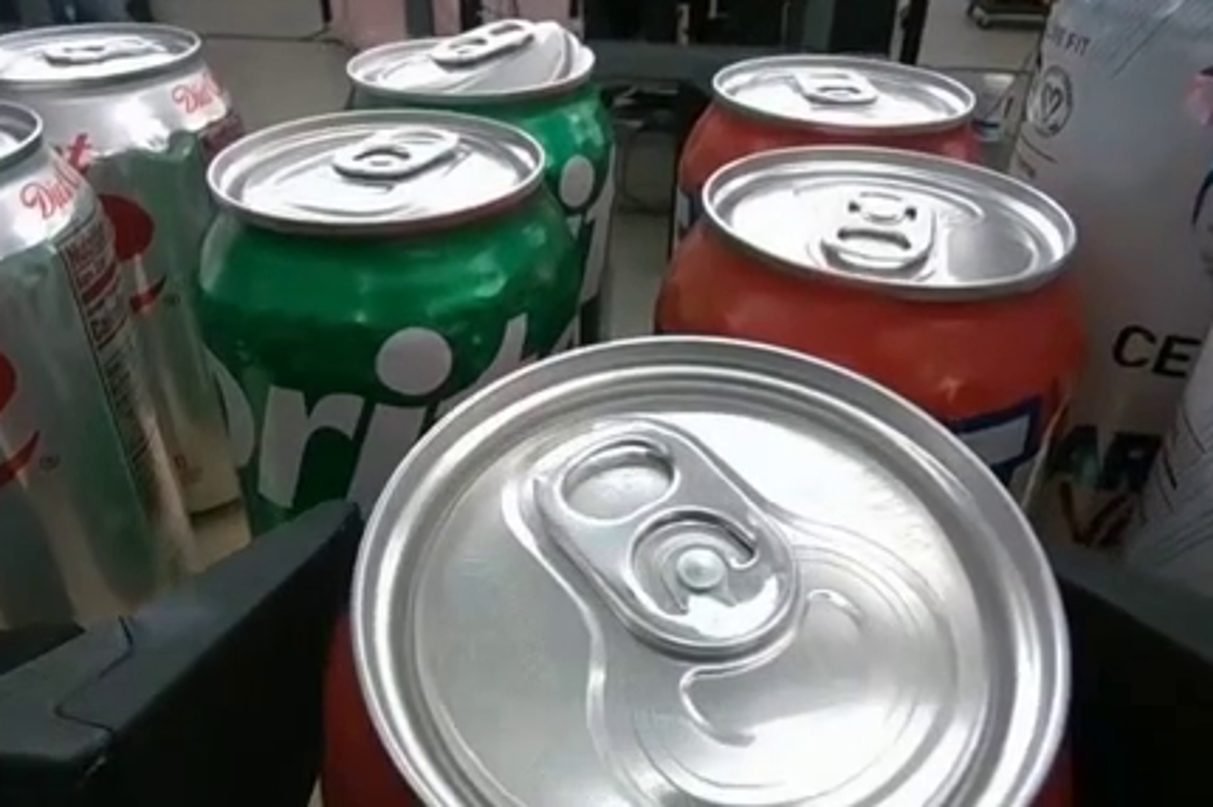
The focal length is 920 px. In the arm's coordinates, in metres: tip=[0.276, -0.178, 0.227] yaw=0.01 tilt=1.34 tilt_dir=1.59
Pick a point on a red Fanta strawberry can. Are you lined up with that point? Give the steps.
Red Fanta strawberry can: pixel (703, 627)
Going straight down, the gripper lands at: (673, 546)
Error right in the picture ≈ 0.000 m
Error up in the picture ≈ -0.029 m
Picture right, in the arm's axes = (cos(yaw), sin(yaw)) = (cos(0.01), sin(0.01)) = (1.000, 0.010)
Picture up, in the arm's axes = (-sin(yaw), cos(yaw)) = (-0.010, 1.000)
Move = error right × picture right + error up × picture up = 0.000 × (1.000, 0.010) + (-0.029) × (-0.010, 1.000) = (0.000, -0.029) m
Target = tip + move = (0.276, -0.178) + (0.000, -0.029) = (0.276, -0.207) m
Distance to move = √(0.000² + (-0.029)²) = 0.029 m
Lined up (within 0.02 m)? 0.029 ≥ 0.02, so no
